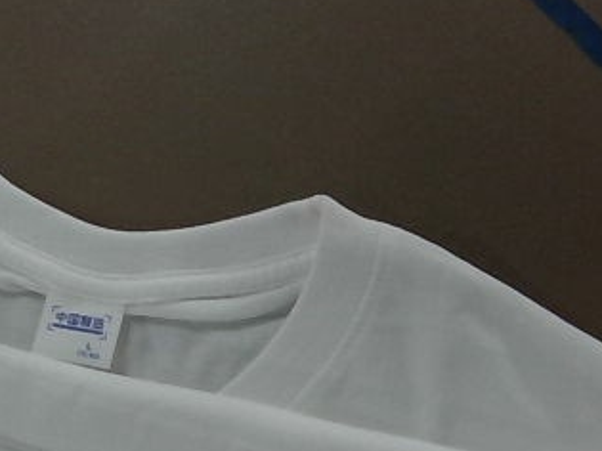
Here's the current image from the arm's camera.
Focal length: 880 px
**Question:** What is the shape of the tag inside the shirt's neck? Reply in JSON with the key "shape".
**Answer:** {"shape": "rectangular"}

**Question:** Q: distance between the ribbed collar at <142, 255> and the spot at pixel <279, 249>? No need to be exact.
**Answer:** ~2 inches

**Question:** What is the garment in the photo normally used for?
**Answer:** It is worn on the upper body as clothing.

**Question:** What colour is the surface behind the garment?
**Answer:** The surface behind the garment is brown.

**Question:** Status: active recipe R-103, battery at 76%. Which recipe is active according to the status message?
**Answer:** Recipe R-103

